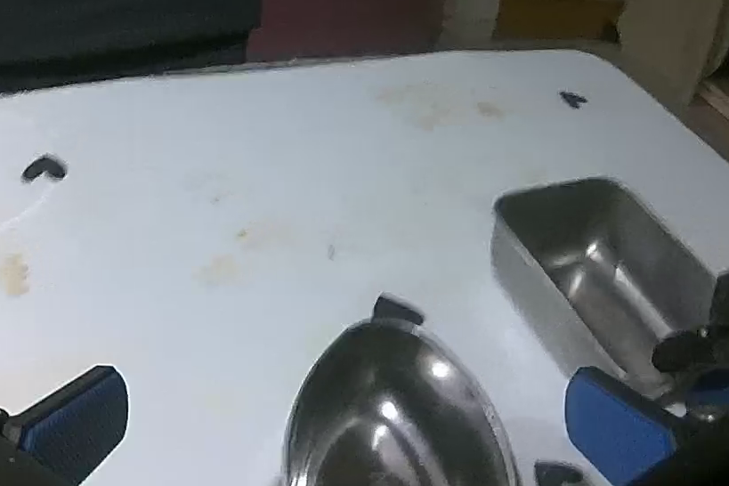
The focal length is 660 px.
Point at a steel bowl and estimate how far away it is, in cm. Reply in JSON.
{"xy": [400, 462], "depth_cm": 24.4}
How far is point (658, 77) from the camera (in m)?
2.452
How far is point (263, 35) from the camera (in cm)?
178.6
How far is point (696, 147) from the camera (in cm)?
50.7
